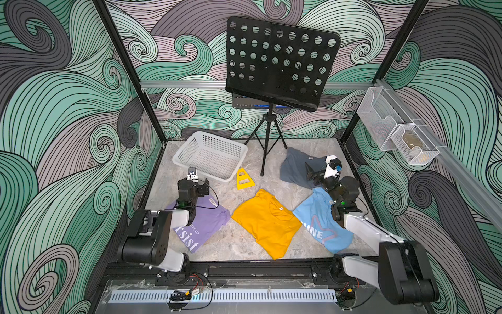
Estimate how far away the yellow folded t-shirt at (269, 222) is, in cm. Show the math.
Endpoints: (247, 200), (291, 243)
Actual size: about 27.5 cm
Size in the image = sqrt((291 - 247)^2 + (243 - 200)^2) = 62 px
Focal length: about 190 px
Distance from the camera = focal length * actual size / size in the image = 190 * 27.5 / 62 = 84.3 cm
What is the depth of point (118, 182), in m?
0.841
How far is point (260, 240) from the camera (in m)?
0.821
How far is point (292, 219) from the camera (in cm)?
89.1
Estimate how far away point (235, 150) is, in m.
1.105
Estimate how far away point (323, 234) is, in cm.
83.9
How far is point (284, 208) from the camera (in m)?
0.930
